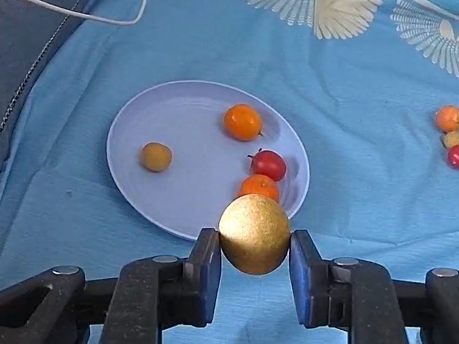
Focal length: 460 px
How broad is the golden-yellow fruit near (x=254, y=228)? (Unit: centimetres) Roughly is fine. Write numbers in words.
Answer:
two centimetres
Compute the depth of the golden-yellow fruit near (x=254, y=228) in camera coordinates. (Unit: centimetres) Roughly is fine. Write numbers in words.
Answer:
thirteen centimetres
